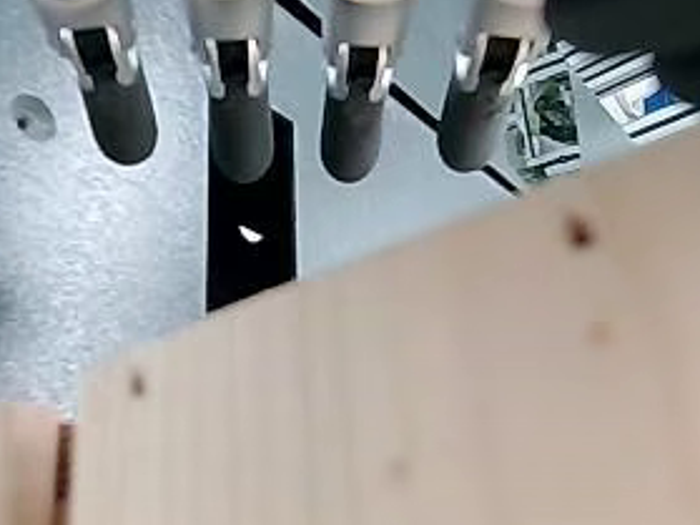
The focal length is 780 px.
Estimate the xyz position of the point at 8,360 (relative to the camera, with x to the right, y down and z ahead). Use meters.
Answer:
(-0.068, 0.019, 0.152)

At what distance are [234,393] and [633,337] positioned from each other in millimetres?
28

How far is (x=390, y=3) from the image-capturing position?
0.454 feet

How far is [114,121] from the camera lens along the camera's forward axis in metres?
0.129

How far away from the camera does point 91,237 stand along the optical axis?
7.09 inches

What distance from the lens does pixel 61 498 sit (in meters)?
0.075

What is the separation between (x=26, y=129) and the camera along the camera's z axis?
17.7cm

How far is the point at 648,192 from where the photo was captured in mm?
45

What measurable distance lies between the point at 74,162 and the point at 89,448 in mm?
133

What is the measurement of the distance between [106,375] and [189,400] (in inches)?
0.44

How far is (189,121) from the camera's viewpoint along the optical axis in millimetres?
222

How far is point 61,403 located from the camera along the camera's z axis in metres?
0.157

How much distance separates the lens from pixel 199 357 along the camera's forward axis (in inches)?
2.33

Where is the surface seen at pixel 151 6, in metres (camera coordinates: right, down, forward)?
(-0.055, -0.068, 0.228)

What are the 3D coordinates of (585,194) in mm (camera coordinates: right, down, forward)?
(13, -4, 46)

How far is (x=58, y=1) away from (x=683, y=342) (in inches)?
3.42

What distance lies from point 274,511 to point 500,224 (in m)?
0.023
